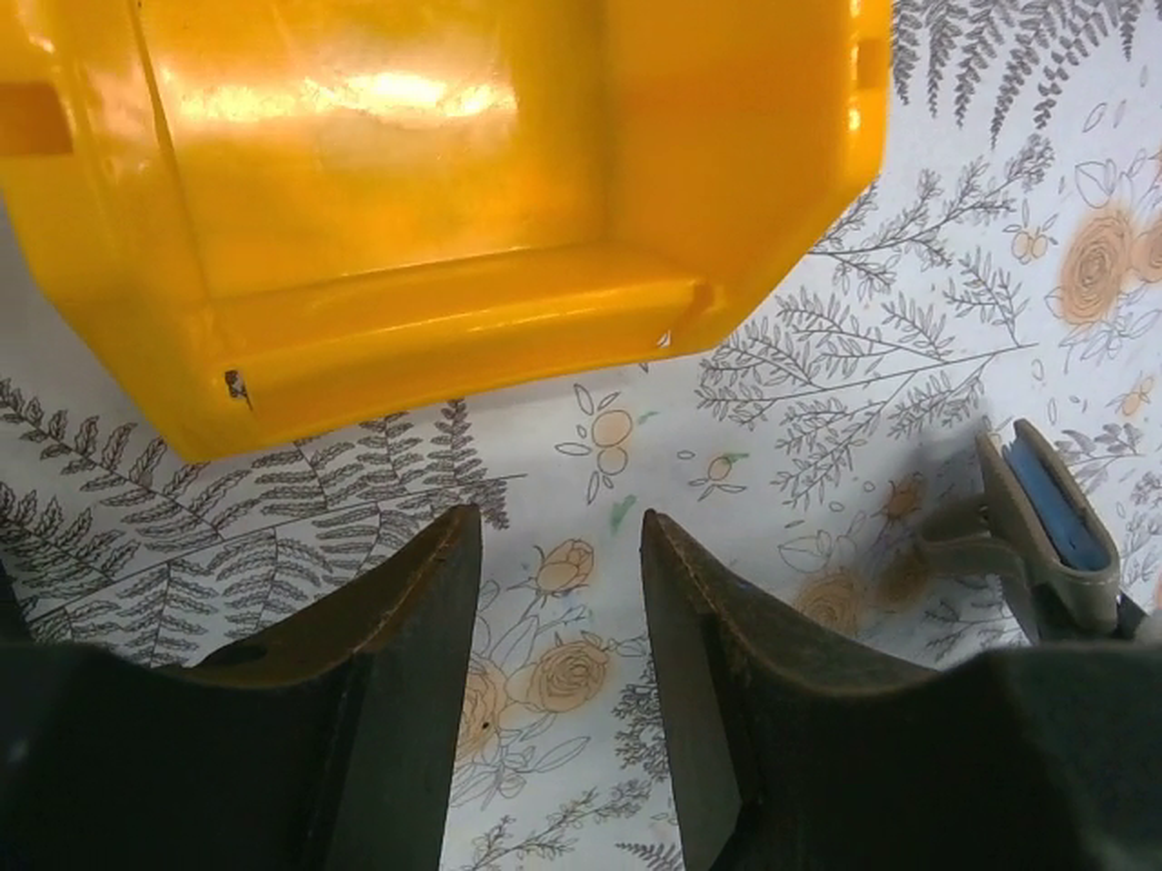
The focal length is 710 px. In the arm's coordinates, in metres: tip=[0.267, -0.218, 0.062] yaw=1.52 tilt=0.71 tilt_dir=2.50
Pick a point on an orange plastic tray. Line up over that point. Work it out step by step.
Orange plastic tray: pixel (313, 216)
Going straight down, the gripper lands at: (482, 459)
Gap right in the image ≈ -0.038 m
Gap up in the image ≈ 0.062 m
Image right, in the arm's axes = (cos(yaw), sin(yaw)) = (cos(1.52), sin(1.52)) = (0.051, 0.999)
Image up, in the arm's axes = (-sin(yaw), cos(yaw)) = (-0.999, 0.051)
Move = gap right × image right + gap up × image up = -0.038 × (0.051, 0.999) + 0.062 × (-0.999, 0.051) = (-0.064, -0.035) m
Goal = tip + move = (0.267, -0.218) + (-0.064, -0.035) = (0.203, -0.253) m
Distance to move = √((-0.064)² + (-0.035)²) = 0.073 m
Lined up to begin with (within 0.02 m)? 0.073 ≥ 0.02, so no
